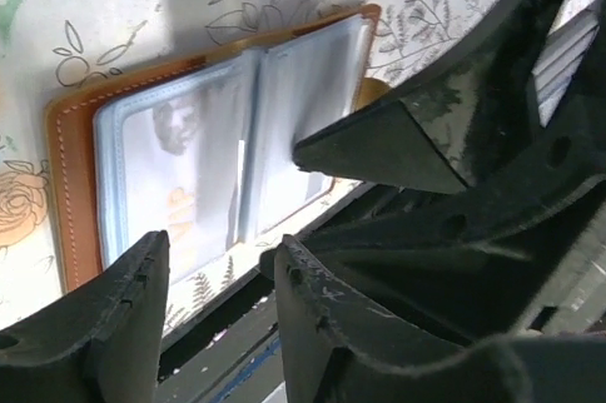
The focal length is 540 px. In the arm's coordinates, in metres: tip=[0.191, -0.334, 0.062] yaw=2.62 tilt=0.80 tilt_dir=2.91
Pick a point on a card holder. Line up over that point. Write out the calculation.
Card holder: pixel (174, 129)
Spot straight below the gripper: (128, 177)
Gap right in the image ≈ 0.019 m
Gap up in the image ≈ 0.010 m
Image right, in the arm's axes = (cos(yaw), sin(yaw)) = (cos(2.62), sin(2.62)) = (-0.867, 0.498)
Image up, in the arm's axes = (-sin(yaw), cos(yaw)) = (-0.498, -0.867)
Move = gap right × image right + gap up × image up = 0.019 × (-0.867, 0.498) + 0.010 × (-0.498, -0.867) = (-0.021, 0.001) m
New position = tip + move = (0.191, -0.334) + (-0.021, 0.001) = (0.170, -0.333) m
Length of the move = √((-0.021)² + 0.001²) = 0.021 m
Already lined up (within 0.02 m)? 0.021 ≥ 0.02, so no
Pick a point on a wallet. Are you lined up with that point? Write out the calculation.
Wallet: pixel (70, 113)
Spot straight below the gripper: (128, 177)
Gap right in the image ≈ -0.013 m
Gap up in the image ≈ 0.026 m
Image right, in the arm's axes = (cos(yaw), sin(yaw)) = (cos(2.62), sin(2.62)) = (-0.867, 0.498)
Image up, in the arm's axes = (-sin(yaw), cos(yaw)) = (-0.498, -0.867)
Move = gap right × image right + gap up × image up = -0.013 × (-0.867, 0.498) + 0.026 × (-0.498, -0.867) = (-0.002, -0.029) m
New position = tip + move = (0.191, -0.334) + (-0.002, -0.029) = (0.189, -0.363) m
Length of the move = √((-0.002)² + (-0.029)²) = 0.029 m
Lined up (within 0.02 m)? 0.029 ≥ 0.02, so no
